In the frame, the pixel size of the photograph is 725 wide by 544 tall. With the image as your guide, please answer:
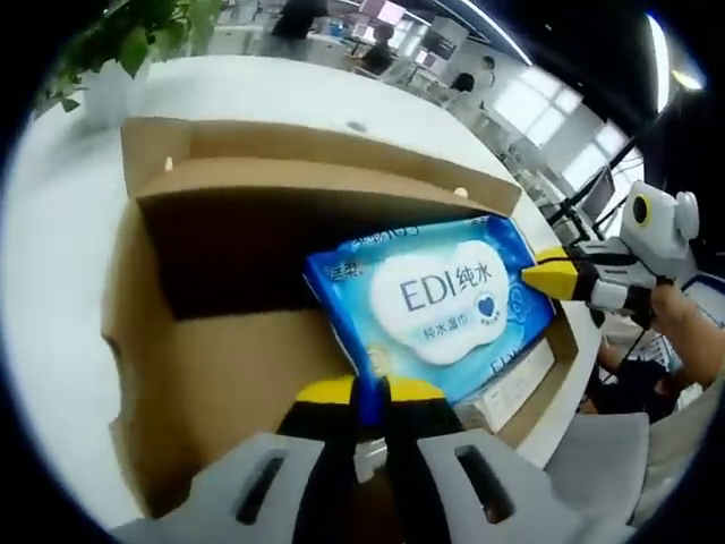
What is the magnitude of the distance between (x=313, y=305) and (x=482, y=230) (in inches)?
5.65

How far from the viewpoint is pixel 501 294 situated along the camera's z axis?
0.157 metres

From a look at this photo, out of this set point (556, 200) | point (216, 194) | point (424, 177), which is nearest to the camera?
point (216, 194)

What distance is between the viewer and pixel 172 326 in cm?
11.1

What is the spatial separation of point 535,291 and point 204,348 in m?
0.249

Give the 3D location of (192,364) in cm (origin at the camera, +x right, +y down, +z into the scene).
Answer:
(-11.2, 5.9, 11.0)

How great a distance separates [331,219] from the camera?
0.130 metres

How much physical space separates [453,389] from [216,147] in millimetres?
284

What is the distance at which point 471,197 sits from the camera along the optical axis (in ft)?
0.833

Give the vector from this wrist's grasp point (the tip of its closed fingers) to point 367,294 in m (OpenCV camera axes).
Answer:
(0.001, -0.037, 0.007)

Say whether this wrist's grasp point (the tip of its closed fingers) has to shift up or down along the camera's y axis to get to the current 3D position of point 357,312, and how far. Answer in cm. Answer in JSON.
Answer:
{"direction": "up", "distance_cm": 2.8}

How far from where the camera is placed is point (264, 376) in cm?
13.0

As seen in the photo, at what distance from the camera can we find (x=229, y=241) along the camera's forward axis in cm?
11.0

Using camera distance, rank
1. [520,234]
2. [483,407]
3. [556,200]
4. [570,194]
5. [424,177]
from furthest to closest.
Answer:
[570,194], [556,200], [424,177], [520,234], [483,407]

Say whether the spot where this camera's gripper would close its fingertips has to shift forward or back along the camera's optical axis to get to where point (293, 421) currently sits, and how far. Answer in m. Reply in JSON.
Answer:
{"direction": "back", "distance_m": 0.061}

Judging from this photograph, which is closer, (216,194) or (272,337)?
(216,194)

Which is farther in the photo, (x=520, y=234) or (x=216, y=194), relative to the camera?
(x=520, y=234)

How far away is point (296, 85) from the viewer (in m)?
0.413

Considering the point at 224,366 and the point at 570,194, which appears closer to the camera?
the point at 224,366

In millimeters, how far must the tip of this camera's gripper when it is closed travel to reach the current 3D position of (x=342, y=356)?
41

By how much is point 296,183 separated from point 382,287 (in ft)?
0.238

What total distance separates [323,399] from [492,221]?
18.0 cm

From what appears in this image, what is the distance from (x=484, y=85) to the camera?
263.4 centimetres

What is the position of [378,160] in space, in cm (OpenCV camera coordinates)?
(1.0, -13.6, 27.5)

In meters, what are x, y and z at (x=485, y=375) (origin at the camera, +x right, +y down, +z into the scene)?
(0.075, 0.069, 0.134)

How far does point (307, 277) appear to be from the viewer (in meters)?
0.131

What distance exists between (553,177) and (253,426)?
4981 millimetres
